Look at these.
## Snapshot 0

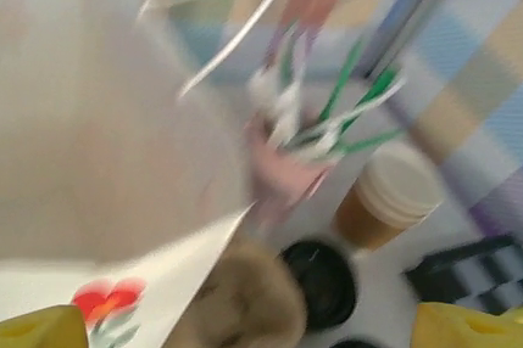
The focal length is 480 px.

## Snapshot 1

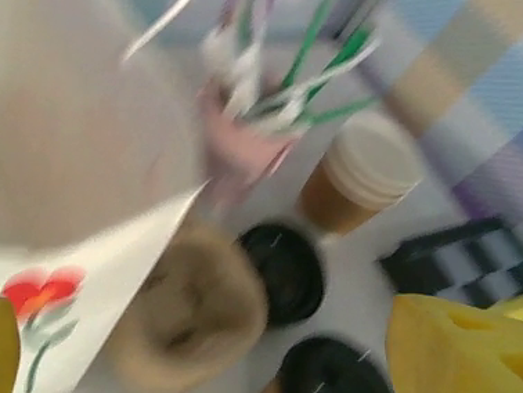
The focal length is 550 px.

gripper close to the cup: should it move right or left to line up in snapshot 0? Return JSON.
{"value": "right"}

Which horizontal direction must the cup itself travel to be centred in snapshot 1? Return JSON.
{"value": "left"}

